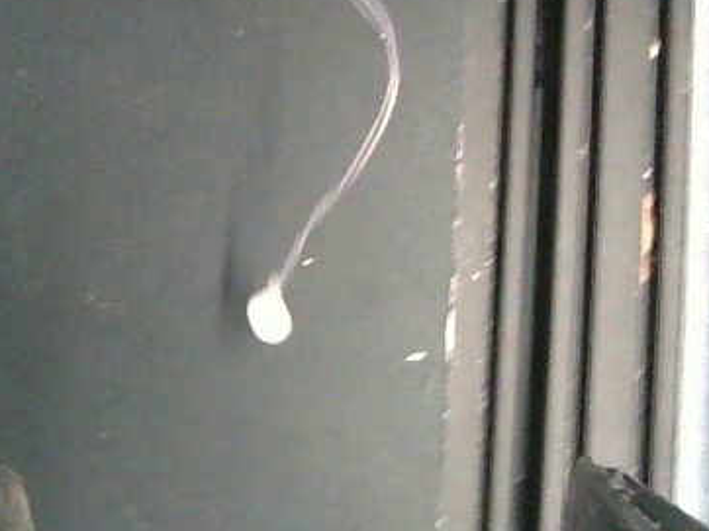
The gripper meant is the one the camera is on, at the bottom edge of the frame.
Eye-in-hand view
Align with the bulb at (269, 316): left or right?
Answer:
left
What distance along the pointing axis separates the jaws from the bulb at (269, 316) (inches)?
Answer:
8.6in
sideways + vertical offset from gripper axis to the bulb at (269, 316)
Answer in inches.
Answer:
left by 0.6in, down by 4.1in
